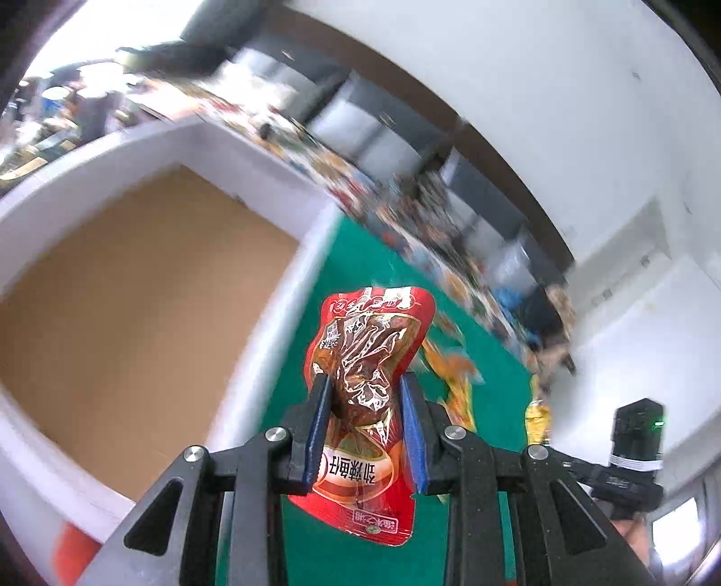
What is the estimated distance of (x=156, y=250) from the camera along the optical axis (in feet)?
0.878

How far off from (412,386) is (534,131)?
1.722m

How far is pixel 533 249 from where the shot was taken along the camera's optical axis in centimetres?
137.1

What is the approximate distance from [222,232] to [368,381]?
1.151 ft

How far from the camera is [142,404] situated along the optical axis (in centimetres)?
17.8

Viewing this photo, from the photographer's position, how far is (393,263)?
0.651m

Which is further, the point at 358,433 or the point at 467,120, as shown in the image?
the point at 467,120

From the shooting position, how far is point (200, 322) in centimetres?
26.7

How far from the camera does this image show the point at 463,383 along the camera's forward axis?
0.517 m

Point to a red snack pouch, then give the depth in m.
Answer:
(366, 360), 0.120 m

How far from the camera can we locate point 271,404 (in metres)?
0.272

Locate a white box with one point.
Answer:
[271, 310]

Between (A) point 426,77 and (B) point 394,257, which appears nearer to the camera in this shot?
(B) point 394,257

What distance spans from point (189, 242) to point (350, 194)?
715mm

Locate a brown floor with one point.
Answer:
(121, 306)

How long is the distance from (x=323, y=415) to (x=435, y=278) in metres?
0.940

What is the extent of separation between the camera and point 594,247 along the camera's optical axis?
4.718ft

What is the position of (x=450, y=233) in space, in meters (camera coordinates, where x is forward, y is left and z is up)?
(1.071, -0.355, 0.309)

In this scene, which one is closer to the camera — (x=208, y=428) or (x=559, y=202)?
(x=208, y=428)

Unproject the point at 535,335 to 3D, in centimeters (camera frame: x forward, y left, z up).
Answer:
(135.9, -97.6, -14.7)
